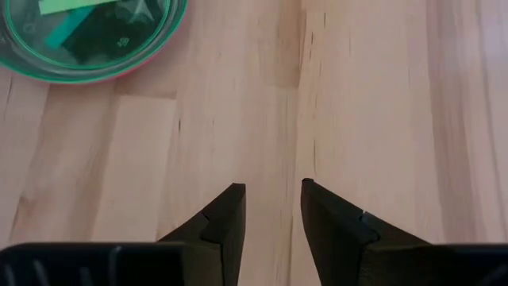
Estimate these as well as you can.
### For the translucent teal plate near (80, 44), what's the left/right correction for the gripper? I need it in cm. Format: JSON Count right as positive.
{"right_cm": -13.7}

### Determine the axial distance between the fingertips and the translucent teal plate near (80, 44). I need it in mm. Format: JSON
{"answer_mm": 106}

